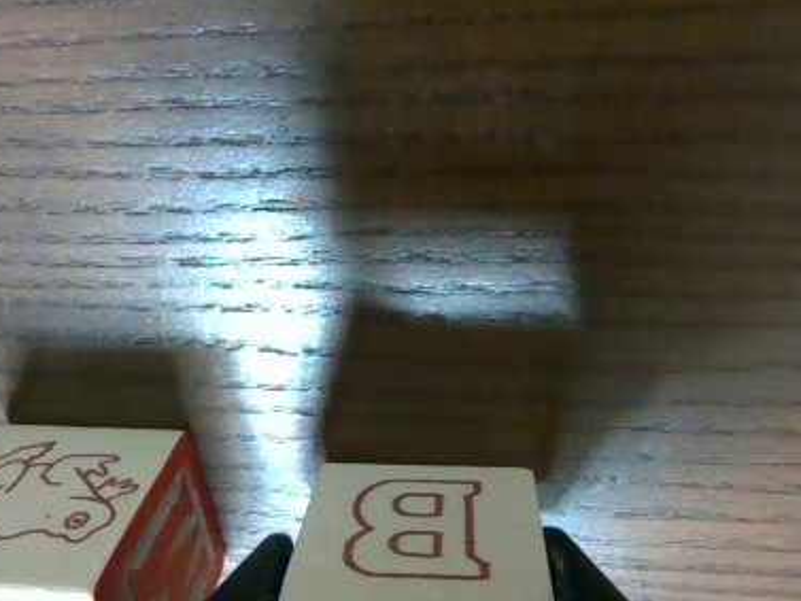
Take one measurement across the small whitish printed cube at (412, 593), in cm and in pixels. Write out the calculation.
Actual span ≈ 2.9 cm
Edges: (281, 593), (551, 593)
Apparent span = 551 − 281 = 270 px
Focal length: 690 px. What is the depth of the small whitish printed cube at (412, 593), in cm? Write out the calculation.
Distance = focal length × actual span ÷ apparent span = 690 × 2.9 ÷ 270 = 7.4 cm
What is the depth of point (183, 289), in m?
0.088
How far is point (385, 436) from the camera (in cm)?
9.7
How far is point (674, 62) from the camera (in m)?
0.068
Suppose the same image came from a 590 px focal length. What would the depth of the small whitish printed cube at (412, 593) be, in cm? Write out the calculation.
Distance = focal length × actual span ÷ apparent span = 590 × 2.9 ÷ 270 = 6.3 cm
